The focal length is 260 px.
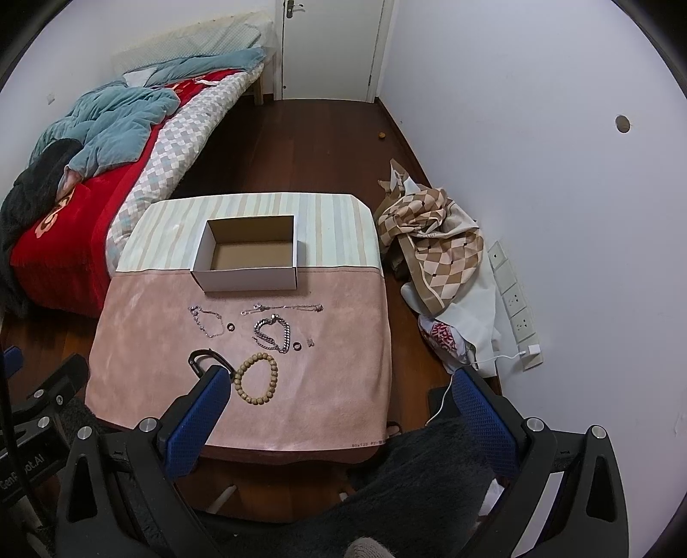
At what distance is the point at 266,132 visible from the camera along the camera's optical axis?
1.541 meters

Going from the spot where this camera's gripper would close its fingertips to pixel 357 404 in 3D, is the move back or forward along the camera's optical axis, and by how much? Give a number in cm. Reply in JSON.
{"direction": "forward", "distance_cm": 24.7}

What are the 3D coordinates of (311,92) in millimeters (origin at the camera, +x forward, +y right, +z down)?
(1875, -274, -1795)

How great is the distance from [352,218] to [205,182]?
1115 mm

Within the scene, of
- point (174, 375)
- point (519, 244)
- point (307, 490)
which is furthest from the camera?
point (519, 244)

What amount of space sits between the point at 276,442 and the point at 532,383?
72.2cm

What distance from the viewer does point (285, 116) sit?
1702 mm

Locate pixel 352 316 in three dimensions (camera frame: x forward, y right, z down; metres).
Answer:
(0.450, 0.018, 0.042)

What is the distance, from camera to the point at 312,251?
0.508 m

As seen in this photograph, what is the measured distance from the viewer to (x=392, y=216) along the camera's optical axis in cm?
83.9

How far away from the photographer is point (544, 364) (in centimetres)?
56.9

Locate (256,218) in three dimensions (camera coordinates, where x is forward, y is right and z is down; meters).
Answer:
(0.457, -0.157, -0.134)

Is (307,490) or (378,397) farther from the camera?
(307,490)

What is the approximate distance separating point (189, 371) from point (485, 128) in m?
1.136

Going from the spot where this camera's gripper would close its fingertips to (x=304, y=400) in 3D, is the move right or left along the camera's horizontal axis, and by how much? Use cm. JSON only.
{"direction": "left", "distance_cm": 5.6}

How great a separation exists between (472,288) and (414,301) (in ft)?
0.686

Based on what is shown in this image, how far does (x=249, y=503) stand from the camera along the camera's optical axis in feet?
1.879

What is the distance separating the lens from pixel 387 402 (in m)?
0.399

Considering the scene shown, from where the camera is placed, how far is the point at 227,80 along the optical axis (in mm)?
1030

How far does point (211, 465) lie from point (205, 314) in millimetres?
563

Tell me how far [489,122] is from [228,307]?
1012 mm

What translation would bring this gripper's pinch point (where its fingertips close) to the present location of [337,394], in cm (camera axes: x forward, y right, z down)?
(25.2, -0.7, 12.0)

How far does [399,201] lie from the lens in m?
0.930

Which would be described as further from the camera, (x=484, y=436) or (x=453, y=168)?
(x=453, y=168)

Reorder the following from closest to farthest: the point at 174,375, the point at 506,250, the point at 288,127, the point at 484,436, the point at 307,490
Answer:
the point at 484,436
the point at 174,375
the point at 307,490
the point at 506,250
the point at 288,127

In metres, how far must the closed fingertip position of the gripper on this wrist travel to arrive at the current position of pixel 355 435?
0.285

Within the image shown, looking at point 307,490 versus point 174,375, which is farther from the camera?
point 307,490
